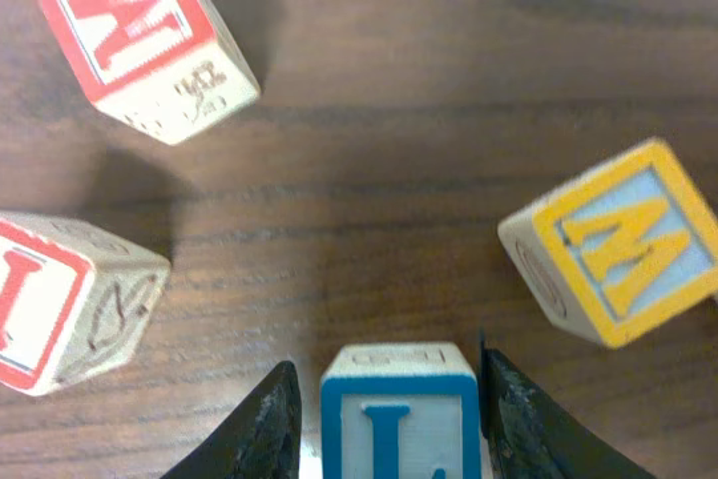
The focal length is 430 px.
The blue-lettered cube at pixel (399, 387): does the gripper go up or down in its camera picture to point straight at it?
up
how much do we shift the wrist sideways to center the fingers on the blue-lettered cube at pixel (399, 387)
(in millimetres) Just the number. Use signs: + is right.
4
